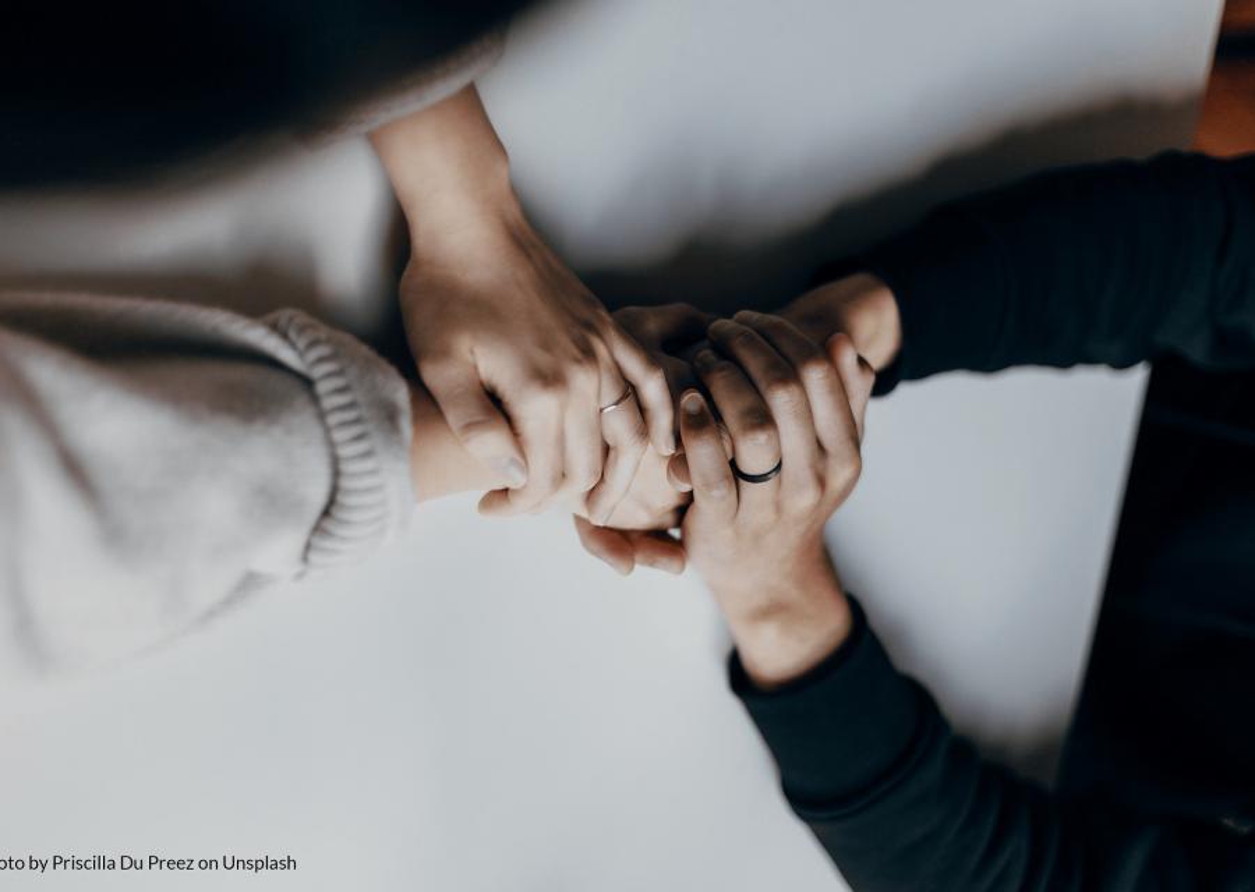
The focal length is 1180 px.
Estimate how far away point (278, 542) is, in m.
0.479
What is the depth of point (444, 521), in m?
0.647
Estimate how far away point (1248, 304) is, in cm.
71.3
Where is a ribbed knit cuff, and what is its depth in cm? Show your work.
Pixel: (356, 441)
Edges: (336, 332), (370, 549)
Apparent size = sqrt((370 - 336)^2 + (549 - 332)^2) = 220 px
Physical size ≈ 9.4 cm
Distance = focal length * physical size / apparent size = 1180 * 9.4 / 220 = 50.4 cm
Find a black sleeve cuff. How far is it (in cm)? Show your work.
Pixel: (837, 718)
Edges: (773, 754), (904, 676)
Apparent size = sqrt((904 - 773)^2 + (754 - 676)^2) = 152 px
Physical size ≈ 9.0 cm
Distance = focal length * physical size / apparent size = 1180 * 9.0 / 152 = 69.9 cm
